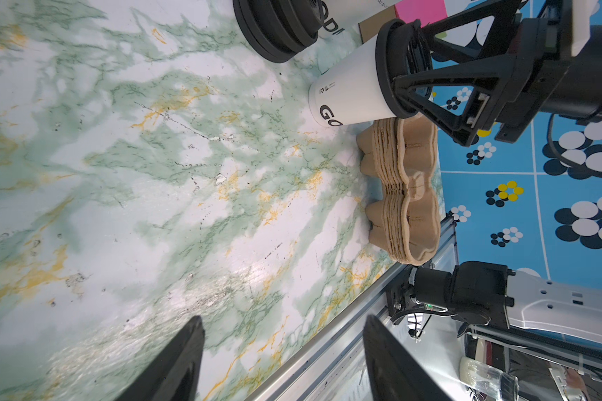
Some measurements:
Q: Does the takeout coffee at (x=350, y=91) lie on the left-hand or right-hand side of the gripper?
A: right
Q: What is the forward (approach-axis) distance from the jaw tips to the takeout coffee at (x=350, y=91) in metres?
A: 0.210
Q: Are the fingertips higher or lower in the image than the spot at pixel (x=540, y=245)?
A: lower
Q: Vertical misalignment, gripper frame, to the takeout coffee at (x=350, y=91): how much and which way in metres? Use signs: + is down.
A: -0.066
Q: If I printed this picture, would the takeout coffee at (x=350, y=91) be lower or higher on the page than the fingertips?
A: higher
